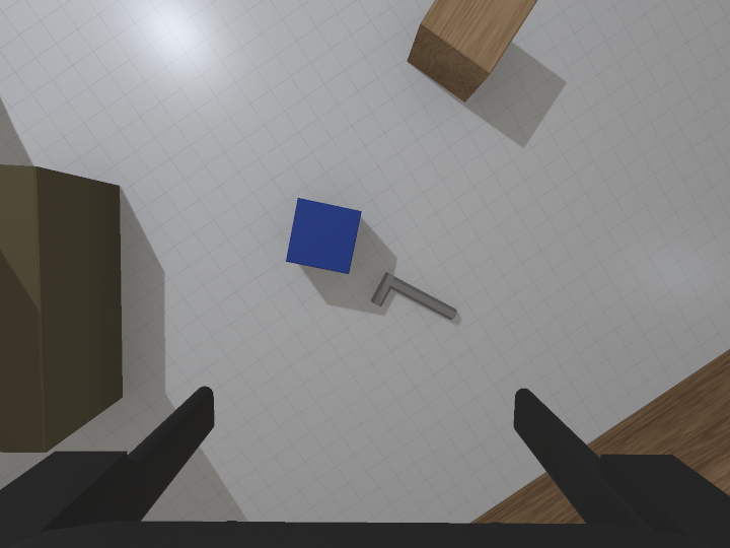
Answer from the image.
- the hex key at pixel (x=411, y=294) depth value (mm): 263
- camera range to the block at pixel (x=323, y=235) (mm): 226
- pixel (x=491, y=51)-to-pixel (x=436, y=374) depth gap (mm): 64
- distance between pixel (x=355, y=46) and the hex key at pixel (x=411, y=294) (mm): 167
